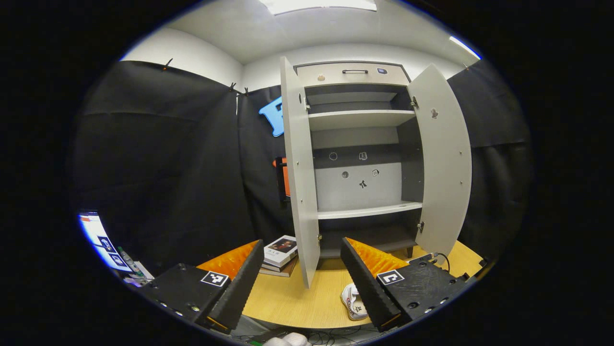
Could you estimate how far the spot at pixel (189, 143) is from the camera? Use a full sentence.
The distance between the lens and the spot at pixel (189, 143) is 673 millimetres.
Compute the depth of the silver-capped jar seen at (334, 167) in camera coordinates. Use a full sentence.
I don't see a silver-capped jar.
In this picture, how far from the camera is the grey two-door shoe cabinet seen at (364, 158)? Use a full sentence.
Judging by eye, the grey two-door shoe cabinet seen at (364, 158) is 759 millimetres from the camera.
From this vantage point, how far off is the spot at pixel (404, 100)? Use a full sentence.
In camera coordinates, the spot at pixel (404, 100) has a depth of 512 millimetres.
